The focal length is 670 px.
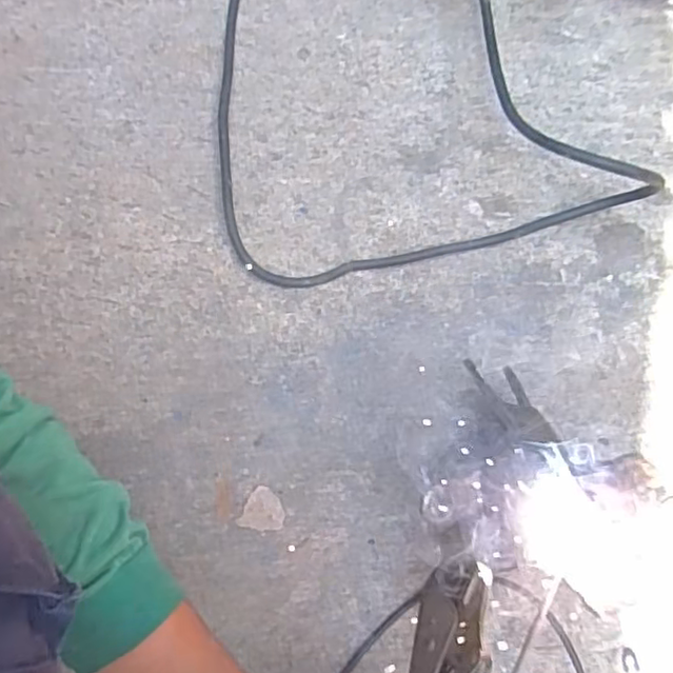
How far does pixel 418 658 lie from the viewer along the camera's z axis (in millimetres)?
442

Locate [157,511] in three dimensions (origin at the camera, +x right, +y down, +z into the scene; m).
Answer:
(-0.144, 0.138, 0.510)

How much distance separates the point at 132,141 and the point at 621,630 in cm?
56.0

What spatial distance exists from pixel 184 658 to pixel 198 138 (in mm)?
423

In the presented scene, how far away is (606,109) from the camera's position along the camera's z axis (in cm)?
64.2

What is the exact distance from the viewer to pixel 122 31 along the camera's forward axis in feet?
1.990

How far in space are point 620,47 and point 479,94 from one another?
0.146m

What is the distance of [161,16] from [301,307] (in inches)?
11.89

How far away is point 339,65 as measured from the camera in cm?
62.0

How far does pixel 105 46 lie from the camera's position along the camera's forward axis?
601mm

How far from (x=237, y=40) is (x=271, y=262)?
0.215m

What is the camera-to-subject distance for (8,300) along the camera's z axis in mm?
537

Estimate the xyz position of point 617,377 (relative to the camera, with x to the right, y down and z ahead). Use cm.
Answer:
(22.6, 3.6, 58.1)

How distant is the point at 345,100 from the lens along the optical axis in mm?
613

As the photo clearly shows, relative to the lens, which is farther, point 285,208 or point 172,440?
point 285,208

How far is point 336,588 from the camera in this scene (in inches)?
20.14

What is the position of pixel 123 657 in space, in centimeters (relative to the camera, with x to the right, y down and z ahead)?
(-11.9, 17.7, 35.1)

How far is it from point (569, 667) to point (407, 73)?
1.680ft

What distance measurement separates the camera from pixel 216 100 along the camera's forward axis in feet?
1.970
